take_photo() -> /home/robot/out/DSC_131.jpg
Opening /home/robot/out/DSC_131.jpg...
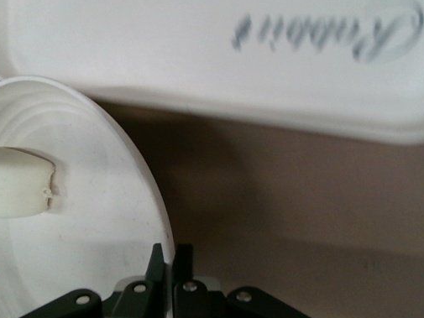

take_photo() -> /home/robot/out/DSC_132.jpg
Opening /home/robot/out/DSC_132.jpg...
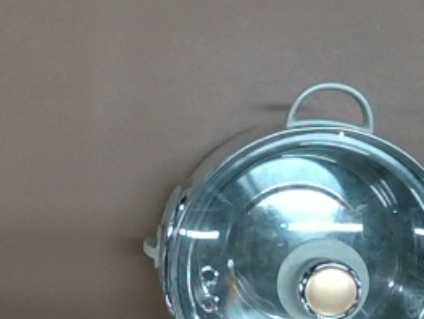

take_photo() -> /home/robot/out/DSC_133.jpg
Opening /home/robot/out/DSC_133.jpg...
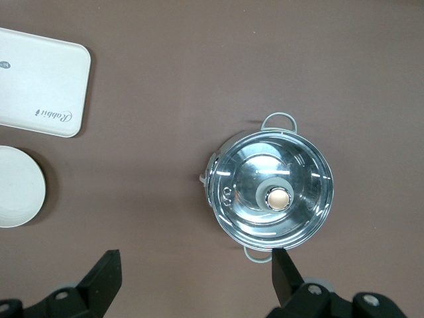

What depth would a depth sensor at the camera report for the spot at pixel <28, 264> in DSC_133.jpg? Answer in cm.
64.9cm.

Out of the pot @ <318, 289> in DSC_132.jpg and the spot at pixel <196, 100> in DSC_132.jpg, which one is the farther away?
The spot at pixel <196, 100> in DSC_132.jpg.

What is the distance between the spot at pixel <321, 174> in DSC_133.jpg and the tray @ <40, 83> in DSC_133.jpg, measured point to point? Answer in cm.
67.4cm.

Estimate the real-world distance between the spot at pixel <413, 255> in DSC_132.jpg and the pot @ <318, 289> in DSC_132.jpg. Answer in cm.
14.6cm.

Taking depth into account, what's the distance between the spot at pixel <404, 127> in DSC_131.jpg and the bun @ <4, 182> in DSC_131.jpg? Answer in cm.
20.7cm.

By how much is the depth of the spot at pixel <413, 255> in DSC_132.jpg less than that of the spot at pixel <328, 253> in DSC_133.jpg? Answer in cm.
9.0cm.

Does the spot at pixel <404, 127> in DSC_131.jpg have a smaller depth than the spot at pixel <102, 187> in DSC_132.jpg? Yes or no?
Yes.

